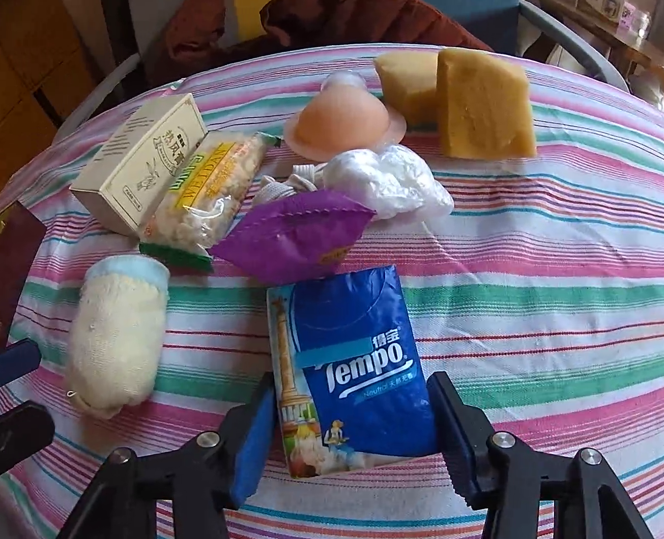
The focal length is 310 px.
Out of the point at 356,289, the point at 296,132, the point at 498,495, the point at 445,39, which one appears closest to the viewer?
the point at 498,495

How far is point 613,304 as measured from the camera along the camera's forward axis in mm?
115

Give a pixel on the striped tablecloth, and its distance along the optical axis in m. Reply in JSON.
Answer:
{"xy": [585, 296], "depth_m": 0.120}

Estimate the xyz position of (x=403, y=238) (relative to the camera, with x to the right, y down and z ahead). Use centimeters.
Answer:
(3.5, -1.6, 15.2)

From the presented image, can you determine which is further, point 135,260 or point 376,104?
point 376,104

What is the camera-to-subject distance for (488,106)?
141mm

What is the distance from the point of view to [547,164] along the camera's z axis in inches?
6.44

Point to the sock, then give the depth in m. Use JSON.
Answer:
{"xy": [112, 343], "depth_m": 0.102}

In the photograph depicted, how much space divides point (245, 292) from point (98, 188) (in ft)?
0.361

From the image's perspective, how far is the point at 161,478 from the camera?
0.059 m

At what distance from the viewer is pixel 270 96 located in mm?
243

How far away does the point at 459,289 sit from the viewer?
13.3 cm

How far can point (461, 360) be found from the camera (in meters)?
0.117

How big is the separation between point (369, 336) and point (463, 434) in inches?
1.78

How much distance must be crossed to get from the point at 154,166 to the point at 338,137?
0.391 feet

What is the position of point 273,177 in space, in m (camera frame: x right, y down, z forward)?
(-0.037, -0.058, 0.188)

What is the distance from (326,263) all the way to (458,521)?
11.3cm

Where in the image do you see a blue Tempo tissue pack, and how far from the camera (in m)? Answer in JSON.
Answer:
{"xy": [351, 348], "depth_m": 0.102}

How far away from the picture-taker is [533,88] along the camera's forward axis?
0.712ft

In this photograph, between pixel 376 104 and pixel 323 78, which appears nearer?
pixel 376 104
